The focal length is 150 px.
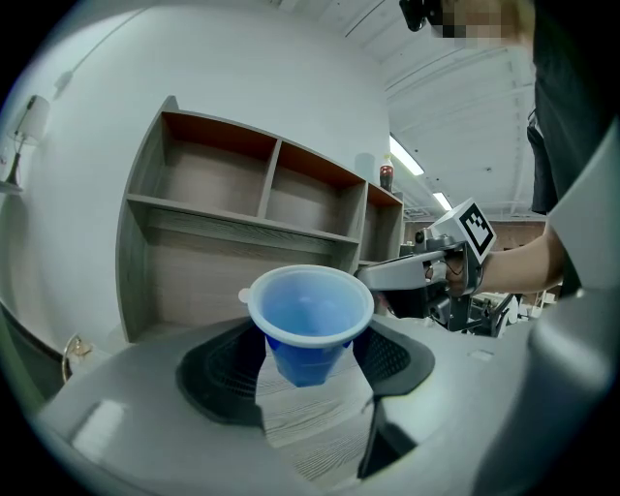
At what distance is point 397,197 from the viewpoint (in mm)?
599

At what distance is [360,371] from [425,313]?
28.7 cm

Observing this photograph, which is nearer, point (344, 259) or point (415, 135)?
point (344, 259)

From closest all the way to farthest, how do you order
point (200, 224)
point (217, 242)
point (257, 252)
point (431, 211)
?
point (200, 224) < point (217, 242) < point (257, 252) < point (431, 211)

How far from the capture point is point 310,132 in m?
0.483

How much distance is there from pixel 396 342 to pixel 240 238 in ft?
1.405

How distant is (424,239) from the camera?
0.181 m

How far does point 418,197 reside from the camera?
3.477 meters

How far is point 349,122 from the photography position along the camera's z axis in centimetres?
57.1

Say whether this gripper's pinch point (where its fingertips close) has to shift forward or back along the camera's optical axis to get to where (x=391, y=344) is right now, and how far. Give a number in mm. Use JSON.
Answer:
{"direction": "back", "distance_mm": 58}

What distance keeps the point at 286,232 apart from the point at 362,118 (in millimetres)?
766

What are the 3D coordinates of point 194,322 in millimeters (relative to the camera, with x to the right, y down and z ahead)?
(-352, 232, 347)

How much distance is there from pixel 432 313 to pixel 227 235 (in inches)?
18.80

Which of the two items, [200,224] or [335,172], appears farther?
[335,172]

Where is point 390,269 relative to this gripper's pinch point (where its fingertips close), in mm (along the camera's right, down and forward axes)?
(83, -27, 41)

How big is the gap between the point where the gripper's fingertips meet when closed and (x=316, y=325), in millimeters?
11

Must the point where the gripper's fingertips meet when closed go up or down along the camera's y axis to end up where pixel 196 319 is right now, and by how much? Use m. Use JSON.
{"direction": "down", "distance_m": 0.170}

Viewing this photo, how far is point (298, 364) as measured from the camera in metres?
0.069

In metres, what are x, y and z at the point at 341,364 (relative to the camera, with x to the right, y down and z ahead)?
(0.088, 0.331, 0.337)

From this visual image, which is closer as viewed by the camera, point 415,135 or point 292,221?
point 292,221

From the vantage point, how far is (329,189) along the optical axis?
21.38 inches

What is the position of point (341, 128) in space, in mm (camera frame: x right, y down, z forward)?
(144, -537, 551)

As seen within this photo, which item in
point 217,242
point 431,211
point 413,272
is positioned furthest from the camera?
point 431,211

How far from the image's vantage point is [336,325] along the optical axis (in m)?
0.095

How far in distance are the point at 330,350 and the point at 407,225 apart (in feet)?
20.351

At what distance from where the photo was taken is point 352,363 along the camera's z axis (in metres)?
0.343

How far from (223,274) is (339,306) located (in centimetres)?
40.6
